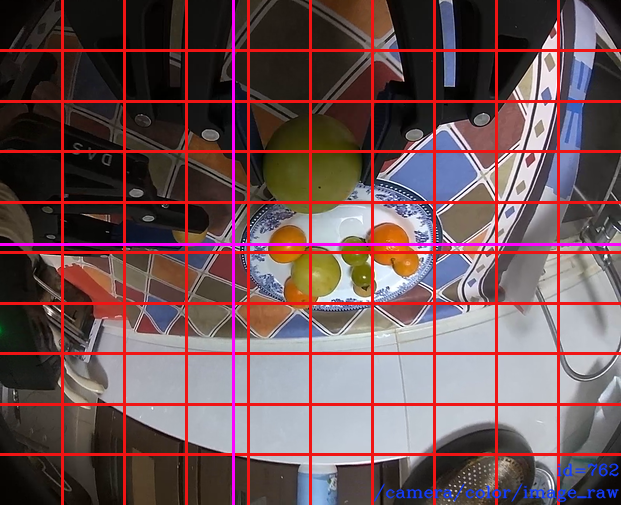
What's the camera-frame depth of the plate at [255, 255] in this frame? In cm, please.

25 centimetres.

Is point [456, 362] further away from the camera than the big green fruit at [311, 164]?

Yes.

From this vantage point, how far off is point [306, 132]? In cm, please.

9 centimetres.

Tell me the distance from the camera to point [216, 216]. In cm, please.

22 centimetres.

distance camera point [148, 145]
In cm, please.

16 centimetres.

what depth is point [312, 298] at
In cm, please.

27 centimetres.

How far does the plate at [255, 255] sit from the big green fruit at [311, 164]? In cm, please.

17 centimetres.

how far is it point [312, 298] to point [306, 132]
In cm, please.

21 centimetres.

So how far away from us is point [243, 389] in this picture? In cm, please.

32 centimetres.

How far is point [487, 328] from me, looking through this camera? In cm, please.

30 centimetres.

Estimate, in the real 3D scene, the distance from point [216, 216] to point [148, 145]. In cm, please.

10 centimetres.

